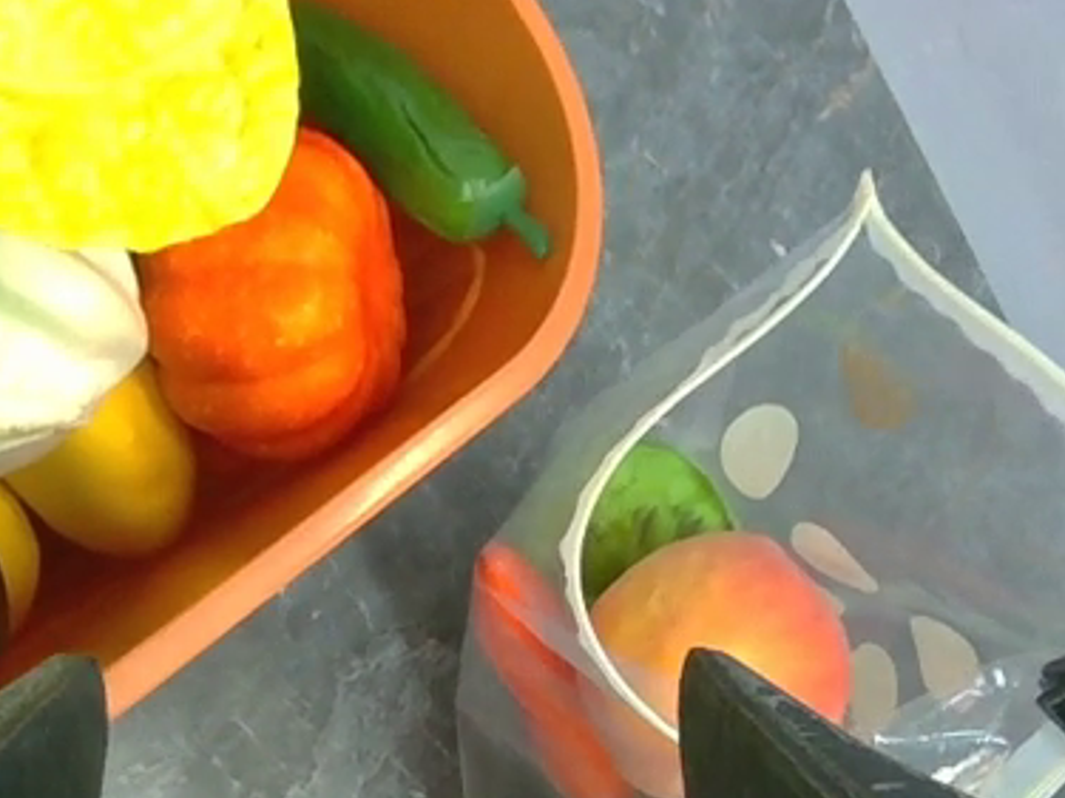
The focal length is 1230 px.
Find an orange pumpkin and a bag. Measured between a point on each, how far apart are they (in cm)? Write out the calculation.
Orange pumpkin: at (271, 299), depth: about 28.3 cm
Bag: at (847, 504), depth: about 33.1 cm
Gap across the image: about 15.7 cm
Depth gap = 33.1 - 28.3 = 4.8 cm
Distance = sqrt(gap across the image^2 + depth gap^2) = sqrt(15.7^2 + 4.8^2) = 16.4 cm
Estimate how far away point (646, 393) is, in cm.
28.4
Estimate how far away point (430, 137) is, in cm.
31.1
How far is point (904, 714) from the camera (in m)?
0.320
